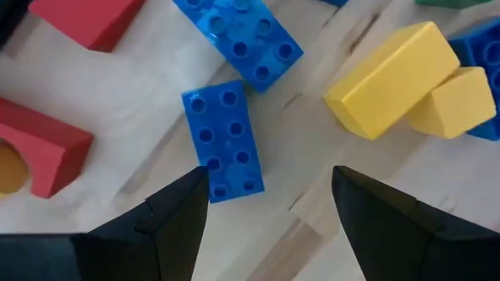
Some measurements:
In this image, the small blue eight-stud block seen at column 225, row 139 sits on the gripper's left.
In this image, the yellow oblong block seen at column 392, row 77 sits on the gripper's right.
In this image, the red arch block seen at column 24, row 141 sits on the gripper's left.
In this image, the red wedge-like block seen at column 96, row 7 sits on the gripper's left.
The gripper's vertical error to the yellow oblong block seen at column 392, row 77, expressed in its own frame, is 3cm up.
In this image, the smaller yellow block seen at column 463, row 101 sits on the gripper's right.
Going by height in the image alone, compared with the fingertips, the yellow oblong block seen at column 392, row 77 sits higher.
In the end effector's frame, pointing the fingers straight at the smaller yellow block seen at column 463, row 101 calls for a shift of 11cm right and 2cm up.
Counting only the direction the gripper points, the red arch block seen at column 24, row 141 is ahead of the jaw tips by 2cm.
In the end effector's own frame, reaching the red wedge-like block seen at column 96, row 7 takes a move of 8cm left, 7cm up and 4cm forward.
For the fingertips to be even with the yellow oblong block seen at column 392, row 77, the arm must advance 4cm.
